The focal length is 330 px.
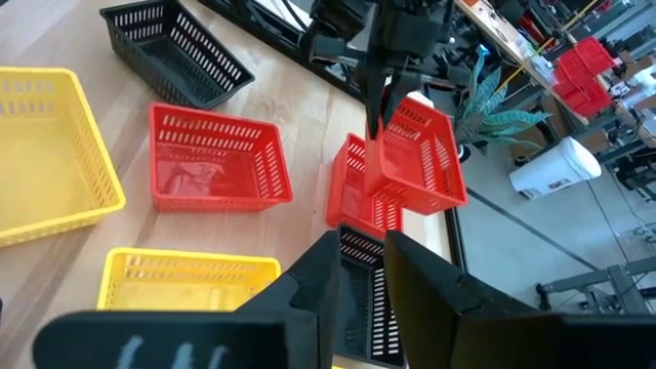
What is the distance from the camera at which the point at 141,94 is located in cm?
40.4

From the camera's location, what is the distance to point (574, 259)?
301.5cm

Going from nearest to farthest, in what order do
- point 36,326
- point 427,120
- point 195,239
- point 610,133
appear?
point 36,326, point 195,239, point 427,120, point 610,133

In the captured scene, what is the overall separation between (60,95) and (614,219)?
5546mm

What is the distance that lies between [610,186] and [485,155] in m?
3.365

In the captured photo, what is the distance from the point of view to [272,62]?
58.0cm

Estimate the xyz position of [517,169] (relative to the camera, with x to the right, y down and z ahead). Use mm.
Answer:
(1803, -166, 3135)

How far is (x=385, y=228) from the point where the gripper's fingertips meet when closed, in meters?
0.393

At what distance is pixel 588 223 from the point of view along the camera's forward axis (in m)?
3.677

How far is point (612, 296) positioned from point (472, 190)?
4.076 feet

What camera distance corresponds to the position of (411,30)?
31.6cm

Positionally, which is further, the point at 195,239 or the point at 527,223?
the point at 527,223

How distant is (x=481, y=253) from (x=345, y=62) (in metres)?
2.181

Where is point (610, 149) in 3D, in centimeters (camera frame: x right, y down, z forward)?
(293.5, -39.4, 340.6)

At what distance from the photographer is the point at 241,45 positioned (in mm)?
555

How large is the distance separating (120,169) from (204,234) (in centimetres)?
11.0

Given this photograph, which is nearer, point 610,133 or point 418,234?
point 418,234

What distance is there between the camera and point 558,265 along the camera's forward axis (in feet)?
9.112

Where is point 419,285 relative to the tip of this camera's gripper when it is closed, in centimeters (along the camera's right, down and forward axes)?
(1.0, 0.4, -3.5)

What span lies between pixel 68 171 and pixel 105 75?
0.449 ft

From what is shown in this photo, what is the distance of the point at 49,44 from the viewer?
1.205 feet

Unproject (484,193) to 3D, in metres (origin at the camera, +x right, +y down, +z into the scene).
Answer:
(1.257, 0.049, 2.649)

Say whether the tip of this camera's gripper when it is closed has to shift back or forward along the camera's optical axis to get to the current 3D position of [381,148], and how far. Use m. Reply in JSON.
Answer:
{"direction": "forward", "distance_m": 0.246}

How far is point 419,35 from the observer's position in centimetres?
31.8

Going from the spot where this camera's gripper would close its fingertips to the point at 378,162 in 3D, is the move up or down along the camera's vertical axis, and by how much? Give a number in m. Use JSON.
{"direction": "up", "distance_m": 0.044}

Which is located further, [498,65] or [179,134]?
[498,65]

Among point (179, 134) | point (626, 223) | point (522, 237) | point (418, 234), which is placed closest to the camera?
point (179, 134)
